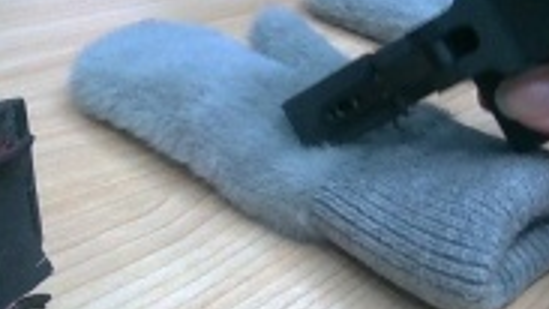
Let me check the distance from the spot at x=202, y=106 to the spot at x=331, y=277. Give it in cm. roughly 8.2 centimeters
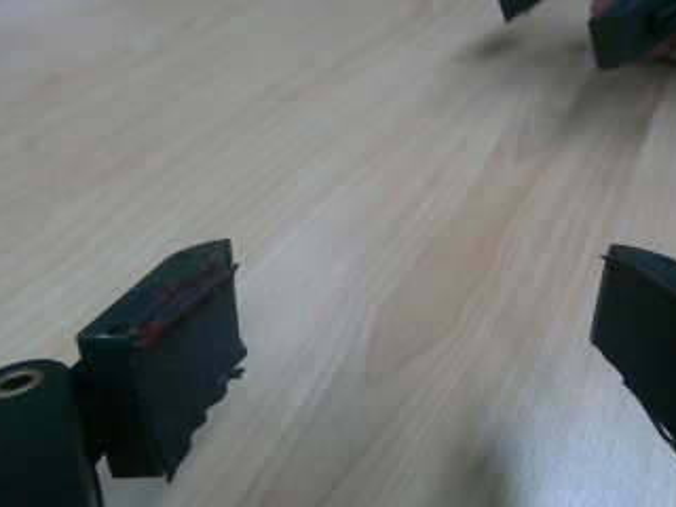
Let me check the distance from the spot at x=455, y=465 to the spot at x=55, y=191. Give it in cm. roughly 17.4 centimeters
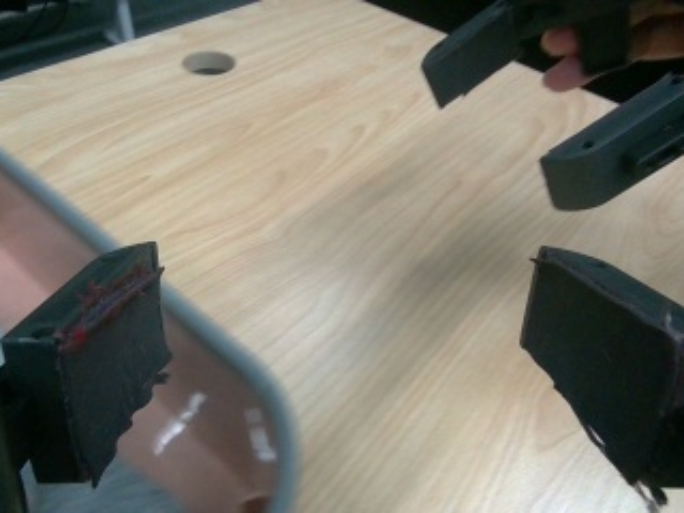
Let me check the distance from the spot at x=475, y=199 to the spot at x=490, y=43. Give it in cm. roughly 15.6 centimeters
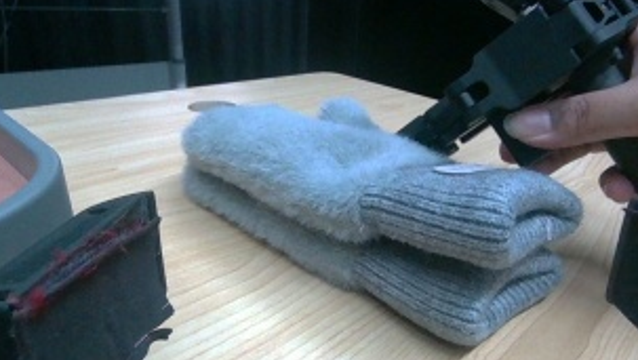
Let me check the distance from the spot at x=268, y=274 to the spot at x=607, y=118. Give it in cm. roughly 16.7 centimeters
